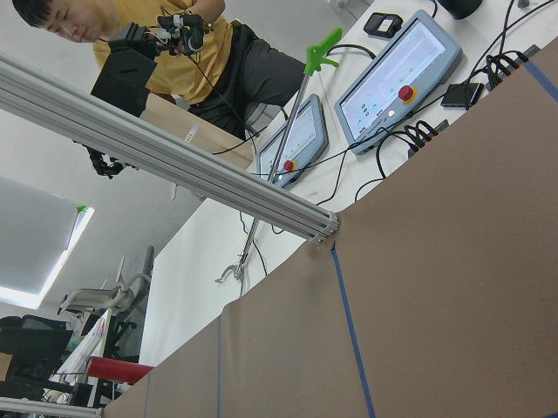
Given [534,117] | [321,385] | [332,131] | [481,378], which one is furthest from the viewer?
[332,131]

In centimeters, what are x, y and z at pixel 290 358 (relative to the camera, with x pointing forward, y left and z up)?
(71.5, -1.9, -26.8)

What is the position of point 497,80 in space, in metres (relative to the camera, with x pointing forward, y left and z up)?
(0.649, -0.351, 0.205)

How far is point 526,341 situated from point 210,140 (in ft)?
3.662

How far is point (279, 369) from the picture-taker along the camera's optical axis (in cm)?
72.8

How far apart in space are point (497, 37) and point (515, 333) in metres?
0.555

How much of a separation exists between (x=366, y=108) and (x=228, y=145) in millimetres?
591

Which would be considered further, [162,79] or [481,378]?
[162,79]

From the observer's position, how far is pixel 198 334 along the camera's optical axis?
1.038 meters

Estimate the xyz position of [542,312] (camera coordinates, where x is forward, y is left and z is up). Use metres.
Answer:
(0.420, -0.274, -0.109)

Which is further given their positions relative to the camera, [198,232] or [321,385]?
[198,232]

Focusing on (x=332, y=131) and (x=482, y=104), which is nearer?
(x=482, y=104)

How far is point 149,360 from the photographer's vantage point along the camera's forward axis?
1.500m

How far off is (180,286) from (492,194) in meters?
1.243

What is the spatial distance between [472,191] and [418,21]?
1.731 feet

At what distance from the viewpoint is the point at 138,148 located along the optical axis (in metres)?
0.559

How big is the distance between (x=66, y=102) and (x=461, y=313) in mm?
549

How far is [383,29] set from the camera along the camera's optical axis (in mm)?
1013

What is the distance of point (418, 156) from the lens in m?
0.644

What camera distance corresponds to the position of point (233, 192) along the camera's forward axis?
2.099 ft

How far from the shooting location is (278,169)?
1.161 m

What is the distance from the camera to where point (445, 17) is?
0.868m

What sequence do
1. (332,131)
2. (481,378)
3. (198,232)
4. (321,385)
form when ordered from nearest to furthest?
(481,378) < (321,385) < (332,131) < (198,232)
